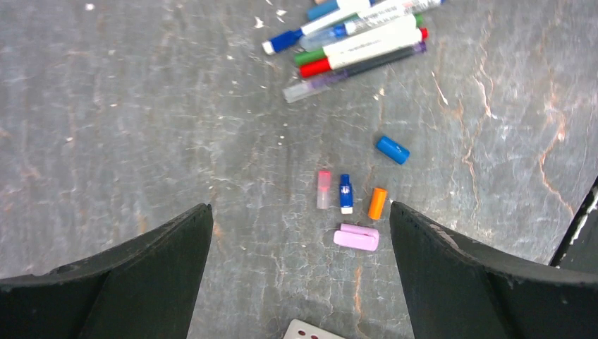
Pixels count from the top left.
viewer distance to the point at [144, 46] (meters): 0.337
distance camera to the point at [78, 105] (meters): 0.364
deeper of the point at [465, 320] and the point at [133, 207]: point at [133, 207]
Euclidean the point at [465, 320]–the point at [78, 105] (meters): 0.440
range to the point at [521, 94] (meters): 0.275
